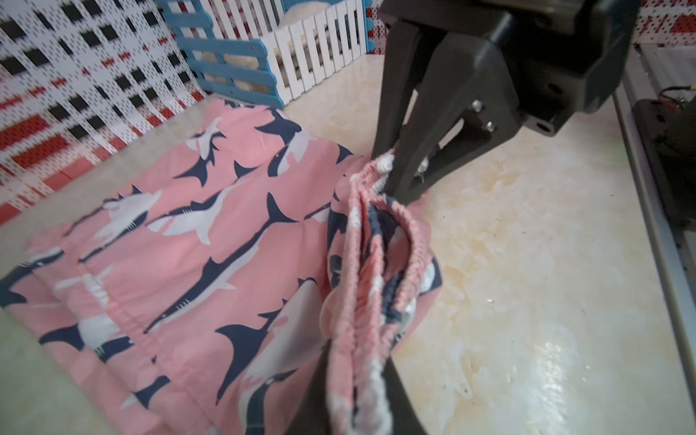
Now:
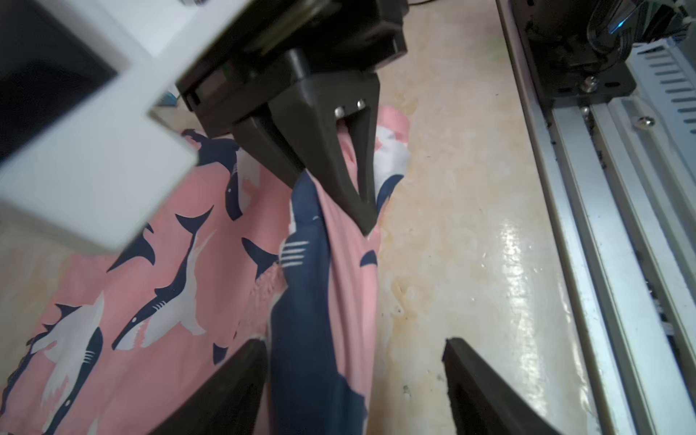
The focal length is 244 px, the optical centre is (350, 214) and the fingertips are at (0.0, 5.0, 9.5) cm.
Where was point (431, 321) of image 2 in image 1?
[505, 421]
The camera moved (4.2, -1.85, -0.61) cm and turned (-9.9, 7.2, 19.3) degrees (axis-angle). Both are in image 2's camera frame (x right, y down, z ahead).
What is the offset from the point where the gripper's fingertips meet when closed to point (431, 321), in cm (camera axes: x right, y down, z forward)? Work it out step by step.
Same point in image 1: (505, 421)
Lens distortion: small
Without the rotation = (505, 421) rotated by (9.9, -7.2, -19.3) degrees = (495, 301)
Parallax in x = 495 - 431 = 64 px
Pixels from centre = 495 - 350 = 145 px
Depth = (focal length * move right - pixels from centre * move ahead) / parallax = (244 * 4.2 - 145 * (-0.61)) / 64 = (1024.8 - (-88.45)) / 64 = 1113.25 / 64 = 17.4 cm
Right of the camera ~ 5.8 cm
Down from the camera ~ 7.1 cm
Offset = (right, down, depth) - fingertips = (5.8, 7.1, 17.4) - (0.0, 5.0, 9.5) = (5.8, 2.1, 7.9) cm
Would closing now pinch that exact spot? no
